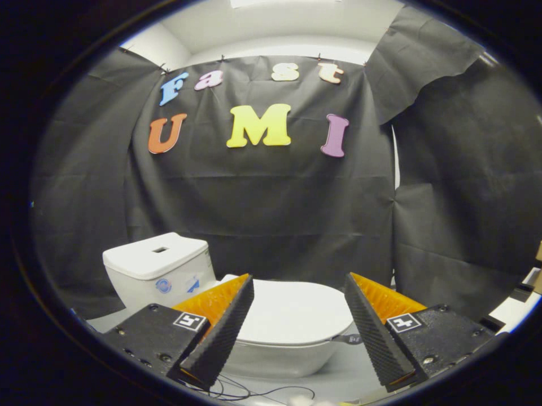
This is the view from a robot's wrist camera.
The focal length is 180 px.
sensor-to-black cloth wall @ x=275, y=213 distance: 109.3 cm.
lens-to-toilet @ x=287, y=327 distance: 35.6 cm.
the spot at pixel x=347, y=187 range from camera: 103.2 cm.
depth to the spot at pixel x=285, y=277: 113.1 cm.
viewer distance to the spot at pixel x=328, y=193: 105.3 cm.
